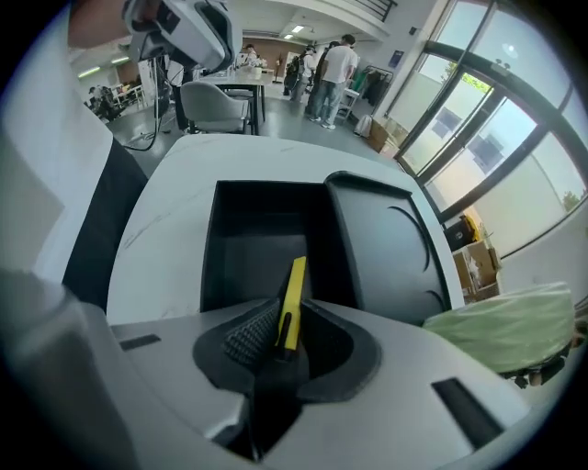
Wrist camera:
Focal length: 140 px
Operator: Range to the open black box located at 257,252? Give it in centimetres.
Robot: 15.3 centimetres.
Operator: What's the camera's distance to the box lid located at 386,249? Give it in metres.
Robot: 0.116 metres.
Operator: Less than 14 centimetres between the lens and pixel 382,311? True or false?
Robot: True.
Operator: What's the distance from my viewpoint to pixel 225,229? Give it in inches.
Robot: 5.9 inches.
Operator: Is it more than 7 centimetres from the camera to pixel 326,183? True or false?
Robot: True.
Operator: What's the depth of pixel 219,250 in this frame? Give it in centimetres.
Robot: 12.2 centimetres.
